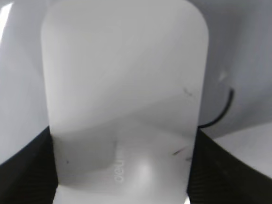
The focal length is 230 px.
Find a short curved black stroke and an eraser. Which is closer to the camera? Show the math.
Short curved black stroke: pixel (222, 115), depth ≈ 12.0 cm
Eraser: pixel (123, 94), depth ≈ 8.9 cm
Compare the depths: 8.9 < 12.0
Closer: eraser
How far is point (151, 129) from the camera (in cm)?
9.3
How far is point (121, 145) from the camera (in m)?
0.097
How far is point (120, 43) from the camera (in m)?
0.083
